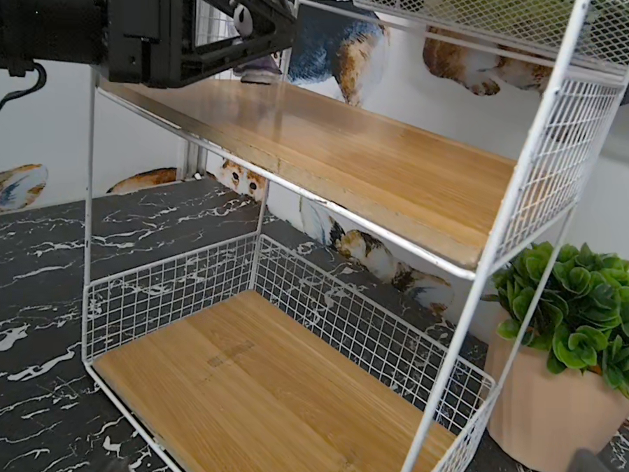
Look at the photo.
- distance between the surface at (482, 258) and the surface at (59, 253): 556 millimetres
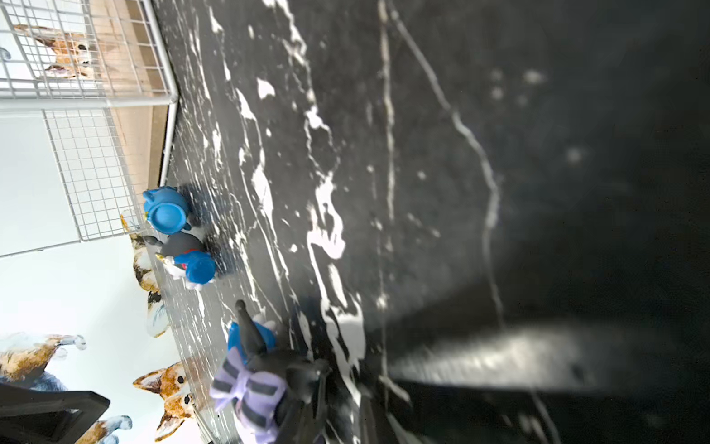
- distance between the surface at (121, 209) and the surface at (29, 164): 184 millimetres
